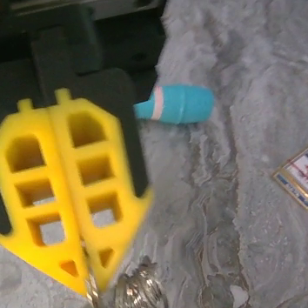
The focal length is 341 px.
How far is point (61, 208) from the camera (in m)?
0.102
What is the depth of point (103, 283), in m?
0.109
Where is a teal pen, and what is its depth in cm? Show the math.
Pixel: (179, 105)
Edges: (174, 84), (174, 124)
Span in pixels = 124 - 84 = 40 px
Real span: about 4.3 cm
Distance = focal length * real span / span in pixels = 341 * 4.3 / 40 = 36.7 cm
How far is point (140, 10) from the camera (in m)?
0.115
